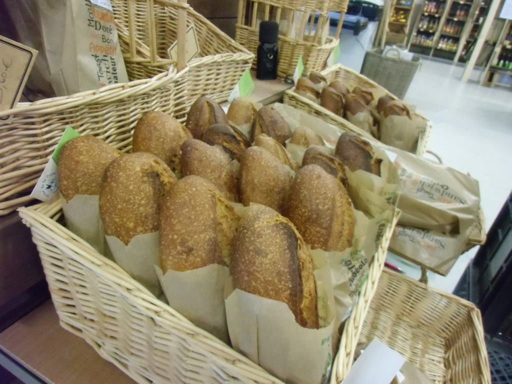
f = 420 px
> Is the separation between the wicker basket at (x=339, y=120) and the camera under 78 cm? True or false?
False.
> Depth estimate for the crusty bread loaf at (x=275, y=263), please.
The depth is 56.7 cm.
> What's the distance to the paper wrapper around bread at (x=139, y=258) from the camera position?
That's 62.1 cm.
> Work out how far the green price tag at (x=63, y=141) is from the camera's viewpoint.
Close to 66.3 cm.
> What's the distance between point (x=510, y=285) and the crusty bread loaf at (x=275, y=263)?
approx 90.1 cm
